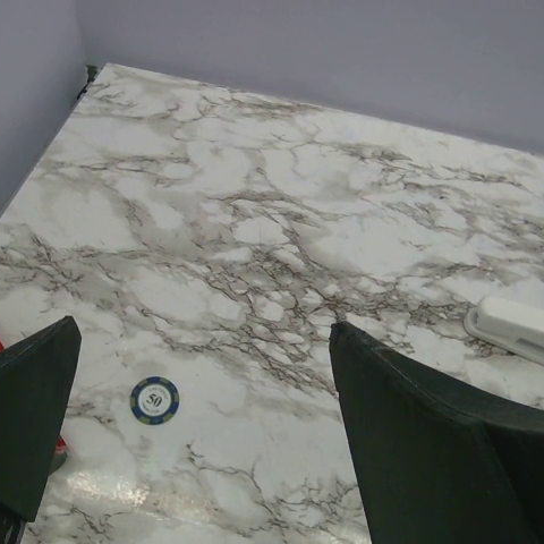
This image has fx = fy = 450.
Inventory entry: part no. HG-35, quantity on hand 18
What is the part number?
The part number is HG-35.
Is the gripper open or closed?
The gripper is open, with a wide gap between its fingers.
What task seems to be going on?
The gripper seems to be reaching toward a small round item on the table, perhaps to pick it up.
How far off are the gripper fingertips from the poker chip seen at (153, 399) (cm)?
23.5 centimeters
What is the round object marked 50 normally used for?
It is normally used for placing bets in games such as poker.
